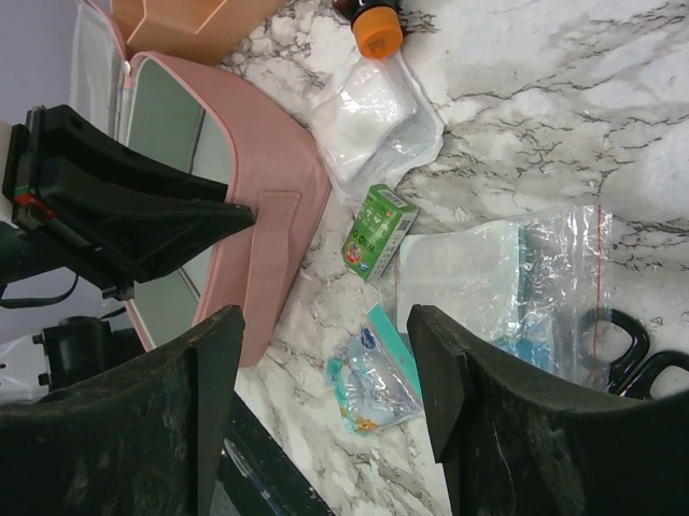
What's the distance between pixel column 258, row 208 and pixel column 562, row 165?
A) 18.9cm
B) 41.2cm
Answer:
A) 18.9cm
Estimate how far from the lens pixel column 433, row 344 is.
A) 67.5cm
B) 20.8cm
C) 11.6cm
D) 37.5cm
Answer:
C) 11.6cm
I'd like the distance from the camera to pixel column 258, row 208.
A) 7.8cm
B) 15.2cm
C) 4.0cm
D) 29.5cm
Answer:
D) 29.5cm
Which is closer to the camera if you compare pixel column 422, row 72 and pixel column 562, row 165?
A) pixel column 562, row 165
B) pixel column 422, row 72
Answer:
A) pixel column 562, row 165
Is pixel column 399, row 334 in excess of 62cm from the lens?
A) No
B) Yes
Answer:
A) No
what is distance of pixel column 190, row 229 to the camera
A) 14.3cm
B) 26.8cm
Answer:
B) 26.8cm
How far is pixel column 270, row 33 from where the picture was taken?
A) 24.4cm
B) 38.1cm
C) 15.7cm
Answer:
B) 38.1cm
